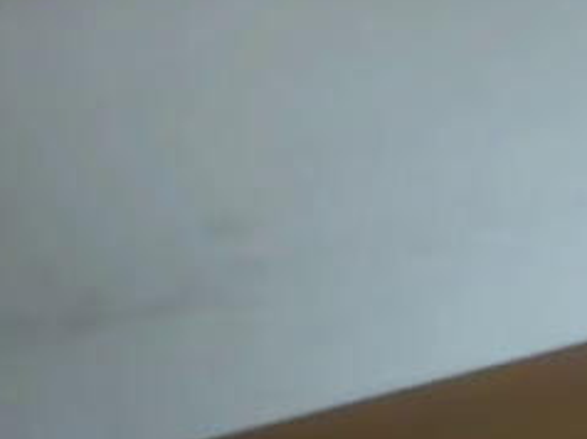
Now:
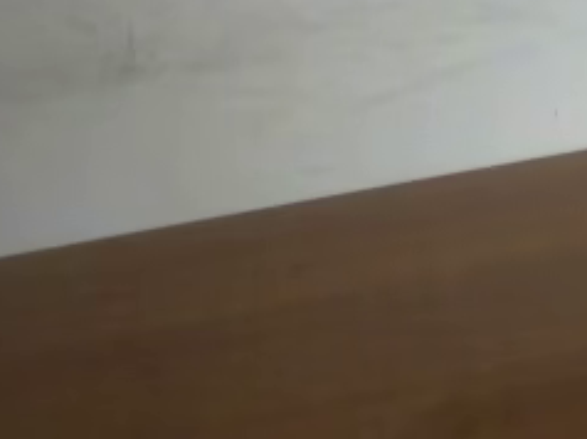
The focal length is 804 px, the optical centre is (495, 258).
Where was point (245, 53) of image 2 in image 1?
[210, 294]
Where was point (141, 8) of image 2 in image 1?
[114, 262]
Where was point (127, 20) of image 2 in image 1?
[99, 274]
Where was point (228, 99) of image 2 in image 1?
[194, 337]
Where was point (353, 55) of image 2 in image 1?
[310, 289]
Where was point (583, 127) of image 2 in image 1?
[525, 335]
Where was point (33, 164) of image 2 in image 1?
[5, 409]
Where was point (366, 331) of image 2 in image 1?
out of view
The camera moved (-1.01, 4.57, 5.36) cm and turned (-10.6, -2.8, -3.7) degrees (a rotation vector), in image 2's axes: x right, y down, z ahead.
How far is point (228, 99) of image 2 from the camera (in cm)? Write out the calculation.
In image 1: (194, 337)
Lens distortion: small
Corrected for the turn = (194, 337) rotated by (10.6, 2.8, 3.7) degrees = (238, 170)
Disparity in y = 170 - 99 = 71 px
Pixels from centre = 170 - 258 = -88 px
Depth = (focal length * move down - pixels from centre * move ahead) / disparity = (804 * 4.57 - (-88) * 5.36) / 71 = (3674.28 - (-471.68)) / 71 = 4145.96 / 71 = 58.4 cm
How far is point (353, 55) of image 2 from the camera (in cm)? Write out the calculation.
In image 1: (310, 289)
Lens distortion: small
Corrected for the turn = (310, 289) rotated by (10.6, 2.8, 3.7) degrees = (352, 129)
Disparity in y = 129 - 55 = 74 px
Pixels from centre = 129 - 258 = -129 px
Depth = (focal length * move down - pixels from centre * move ahead) / disparity = (804 * 4.57 - (-129) * 5.36) / 74 = (3674.28 - (-691.44)) / 74 = 4365.72 / 74 = 59.0 cm
